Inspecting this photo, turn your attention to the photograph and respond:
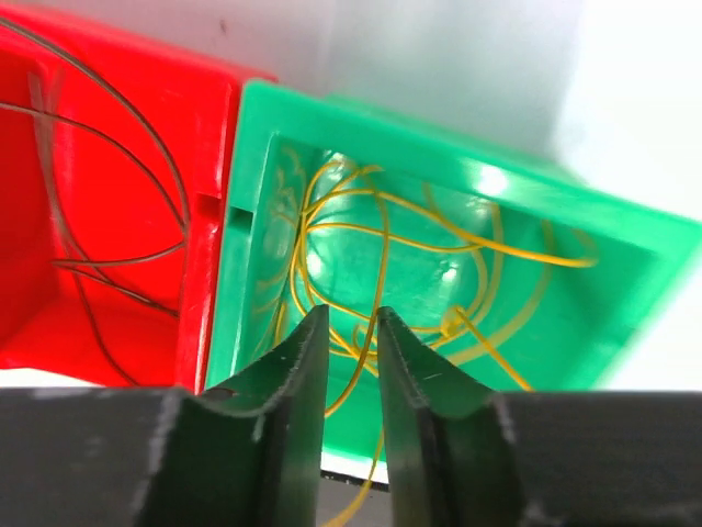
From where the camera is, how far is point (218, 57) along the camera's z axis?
17.7cm

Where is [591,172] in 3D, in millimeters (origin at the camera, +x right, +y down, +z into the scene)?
(100, -40, 181)

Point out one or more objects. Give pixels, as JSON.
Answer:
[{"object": "yellow cable", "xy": [384, 254]}]

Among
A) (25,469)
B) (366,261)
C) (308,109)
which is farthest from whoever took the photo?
(366,261)

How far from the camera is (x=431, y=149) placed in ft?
0.35

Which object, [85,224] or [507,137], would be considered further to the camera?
[85,224]

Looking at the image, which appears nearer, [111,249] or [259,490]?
[259,490]

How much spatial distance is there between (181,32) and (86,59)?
0.08 meters

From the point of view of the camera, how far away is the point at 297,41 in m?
0.17

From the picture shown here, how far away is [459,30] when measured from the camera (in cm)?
16.3

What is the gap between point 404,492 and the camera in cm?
8.7

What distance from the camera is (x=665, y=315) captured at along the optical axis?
20.7cm

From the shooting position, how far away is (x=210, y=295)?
13.4 cm

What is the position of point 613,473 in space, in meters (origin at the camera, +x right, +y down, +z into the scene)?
(0.018, 0.015, 0.030)

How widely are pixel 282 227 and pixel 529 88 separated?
11.2cm

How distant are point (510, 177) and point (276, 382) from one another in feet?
0.24

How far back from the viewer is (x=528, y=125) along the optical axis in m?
0.17

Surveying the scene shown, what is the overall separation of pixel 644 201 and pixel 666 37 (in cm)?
6.3
